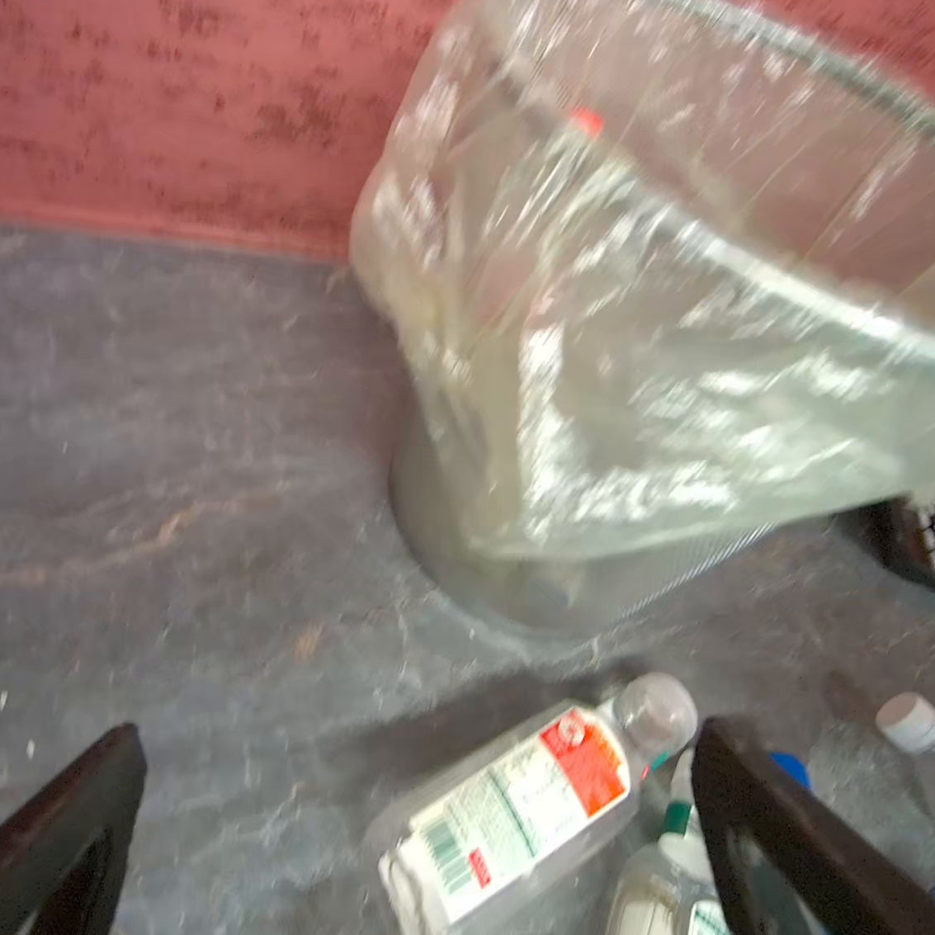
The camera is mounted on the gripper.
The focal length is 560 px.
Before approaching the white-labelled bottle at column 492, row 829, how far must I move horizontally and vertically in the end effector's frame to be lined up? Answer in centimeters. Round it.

3 right, 17 down

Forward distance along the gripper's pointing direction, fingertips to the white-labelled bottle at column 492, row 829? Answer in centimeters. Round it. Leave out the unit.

9

